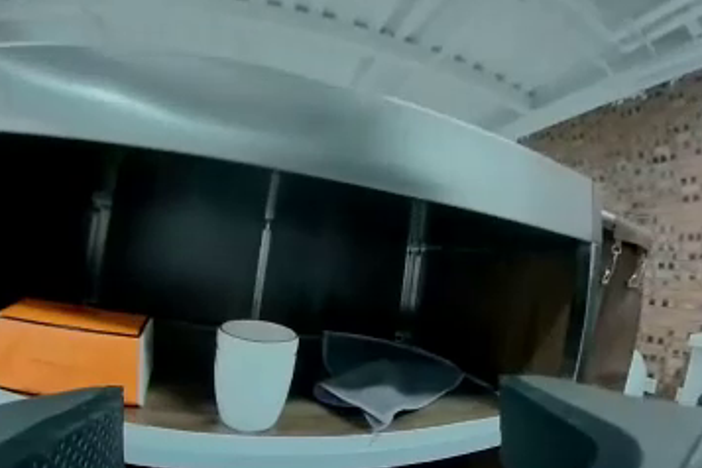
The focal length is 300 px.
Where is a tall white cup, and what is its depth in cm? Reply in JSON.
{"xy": [256, 372], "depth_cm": 24.3}
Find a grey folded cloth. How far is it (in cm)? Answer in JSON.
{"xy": [388, 378], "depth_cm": 37.1}
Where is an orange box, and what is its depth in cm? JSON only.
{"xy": [67, 347], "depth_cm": 21.8}
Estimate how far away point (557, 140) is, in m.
2.371
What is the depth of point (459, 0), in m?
1.760
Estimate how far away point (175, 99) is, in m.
0.191
